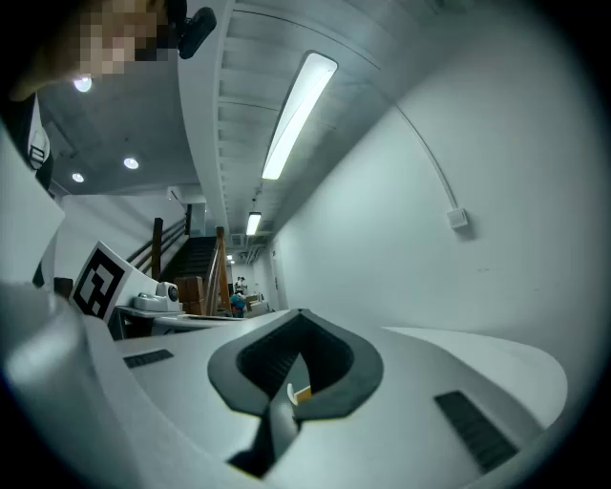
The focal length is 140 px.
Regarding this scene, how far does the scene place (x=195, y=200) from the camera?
4.666 meters

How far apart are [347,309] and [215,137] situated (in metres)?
1.998

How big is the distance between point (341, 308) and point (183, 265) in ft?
11.689

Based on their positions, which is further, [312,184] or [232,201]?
[232,201]

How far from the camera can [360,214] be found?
1139mm

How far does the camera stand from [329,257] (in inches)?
61.62

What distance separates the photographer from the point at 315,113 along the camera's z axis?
109.9 cm

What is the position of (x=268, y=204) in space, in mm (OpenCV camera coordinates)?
(-742, -709, 2776)

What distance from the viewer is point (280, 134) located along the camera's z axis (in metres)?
0.937

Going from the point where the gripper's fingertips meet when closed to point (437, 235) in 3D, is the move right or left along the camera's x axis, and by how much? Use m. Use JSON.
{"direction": "right", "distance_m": 0.724}

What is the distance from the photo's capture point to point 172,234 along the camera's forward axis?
294.9 centimetres

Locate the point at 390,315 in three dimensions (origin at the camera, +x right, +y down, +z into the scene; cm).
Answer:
(62.0, 55.0, 89.3)

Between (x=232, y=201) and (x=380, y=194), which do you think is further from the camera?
(x=232, y=201)

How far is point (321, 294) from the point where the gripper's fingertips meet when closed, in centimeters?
179.9

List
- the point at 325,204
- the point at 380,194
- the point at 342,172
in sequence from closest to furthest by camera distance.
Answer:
the point at 380,194
the point at 342,172
the point at 325,204

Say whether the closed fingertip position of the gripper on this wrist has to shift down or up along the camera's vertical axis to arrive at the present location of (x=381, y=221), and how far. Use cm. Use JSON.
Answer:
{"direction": "up", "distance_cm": 19.2}

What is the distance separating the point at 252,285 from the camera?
4.968 m

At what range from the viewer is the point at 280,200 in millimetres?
2672

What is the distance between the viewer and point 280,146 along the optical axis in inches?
41.36

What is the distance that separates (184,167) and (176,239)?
1.960 m

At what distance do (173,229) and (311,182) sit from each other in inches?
152.17

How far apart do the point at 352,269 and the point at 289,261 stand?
1.652 metres

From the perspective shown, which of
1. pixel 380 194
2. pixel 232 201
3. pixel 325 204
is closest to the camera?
pixel 380 194

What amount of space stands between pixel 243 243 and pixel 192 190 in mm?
3010

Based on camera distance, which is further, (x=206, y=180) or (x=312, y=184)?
(x=312, y=184)

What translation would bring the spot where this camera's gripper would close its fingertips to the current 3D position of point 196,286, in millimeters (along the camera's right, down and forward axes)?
(-709, 245, 677)

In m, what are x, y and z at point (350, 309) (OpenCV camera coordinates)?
(0.435, 0.676, 1.286)
